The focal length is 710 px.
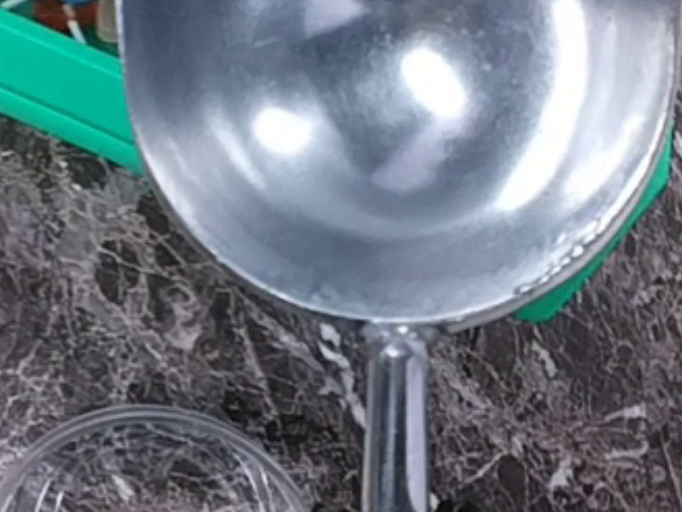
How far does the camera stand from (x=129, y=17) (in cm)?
7.4

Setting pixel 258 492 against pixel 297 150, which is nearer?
pixel 297 150

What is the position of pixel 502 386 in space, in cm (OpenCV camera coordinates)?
(5.9, 4.9, 25.5)

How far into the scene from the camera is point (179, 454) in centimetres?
21.3

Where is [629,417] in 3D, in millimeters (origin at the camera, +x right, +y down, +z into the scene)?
(118, 69, 273)

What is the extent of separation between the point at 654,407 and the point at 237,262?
0.254 m

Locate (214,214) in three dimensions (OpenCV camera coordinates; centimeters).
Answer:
(-1.4, -0.5, 7.9)

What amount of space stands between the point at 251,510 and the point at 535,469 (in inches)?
4.24

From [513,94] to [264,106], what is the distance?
2.8 centimetres

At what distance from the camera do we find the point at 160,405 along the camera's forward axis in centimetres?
21.3

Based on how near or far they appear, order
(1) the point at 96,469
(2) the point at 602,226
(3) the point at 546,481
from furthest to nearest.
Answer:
(3) the point at 546,481, (1) the point at 96,469, (2) the point at 602,226

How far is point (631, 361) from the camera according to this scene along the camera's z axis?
0.277 m

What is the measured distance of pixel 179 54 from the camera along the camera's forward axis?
76 millimetres

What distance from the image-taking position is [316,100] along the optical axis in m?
0.080

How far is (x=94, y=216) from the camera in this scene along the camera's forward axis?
214 mm

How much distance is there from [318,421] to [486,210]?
0.543 ft

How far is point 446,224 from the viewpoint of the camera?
0.255 feet

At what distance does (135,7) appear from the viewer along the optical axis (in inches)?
2.90

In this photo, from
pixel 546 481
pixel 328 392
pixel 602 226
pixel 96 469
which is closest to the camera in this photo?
pixel 602 226

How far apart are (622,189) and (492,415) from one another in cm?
19.3

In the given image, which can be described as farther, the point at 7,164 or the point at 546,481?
the point at 546,481

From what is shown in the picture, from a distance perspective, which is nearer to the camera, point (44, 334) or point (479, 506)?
point (44, 334)
